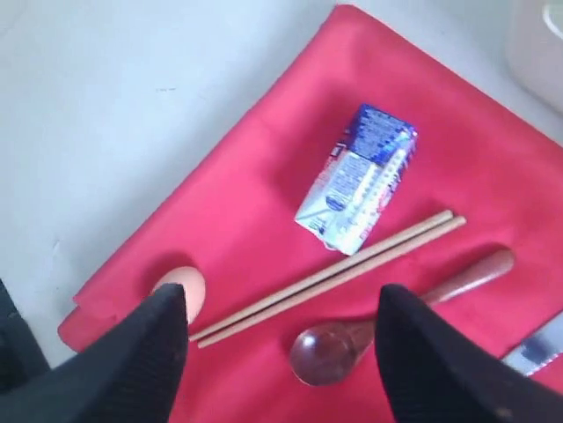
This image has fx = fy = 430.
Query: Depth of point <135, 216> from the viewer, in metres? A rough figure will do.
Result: 0.43
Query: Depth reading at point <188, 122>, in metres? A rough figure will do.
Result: 0.43
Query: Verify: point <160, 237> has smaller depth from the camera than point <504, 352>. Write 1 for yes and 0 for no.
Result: 0
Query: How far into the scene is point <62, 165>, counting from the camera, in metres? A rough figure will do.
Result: 0.47
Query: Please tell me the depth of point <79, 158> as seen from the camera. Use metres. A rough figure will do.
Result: 0.47
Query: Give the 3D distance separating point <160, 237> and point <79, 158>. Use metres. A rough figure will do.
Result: 0.16
